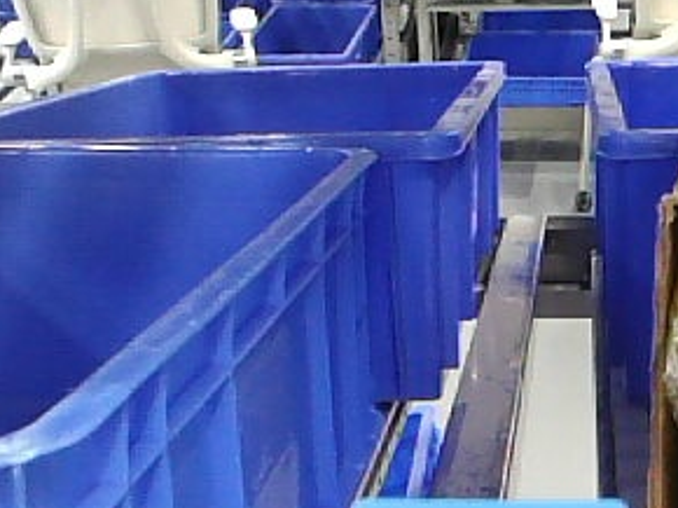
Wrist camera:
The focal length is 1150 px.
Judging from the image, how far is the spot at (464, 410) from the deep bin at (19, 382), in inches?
I'd say 11.0 in.
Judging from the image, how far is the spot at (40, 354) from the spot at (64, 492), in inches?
I'd say 18.1 in.
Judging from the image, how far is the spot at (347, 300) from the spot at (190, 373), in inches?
I'd say 9.6 in.
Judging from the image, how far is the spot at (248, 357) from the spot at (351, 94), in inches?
I'd say 24.3 in.
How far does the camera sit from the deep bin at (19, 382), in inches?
It's about 29.2 in away.
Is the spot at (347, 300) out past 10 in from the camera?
yes
